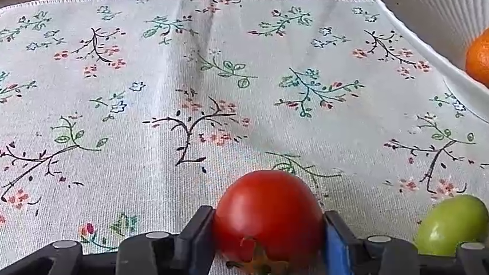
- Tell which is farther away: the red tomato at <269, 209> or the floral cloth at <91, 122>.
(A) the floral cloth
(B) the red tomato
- (A)
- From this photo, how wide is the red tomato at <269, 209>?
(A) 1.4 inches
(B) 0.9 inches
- (A)
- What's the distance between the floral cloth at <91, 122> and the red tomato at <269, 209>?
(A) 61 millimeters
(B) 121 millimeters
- (B)
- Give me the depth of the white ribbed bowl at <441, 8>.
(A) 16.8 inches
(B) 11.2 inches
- (B)
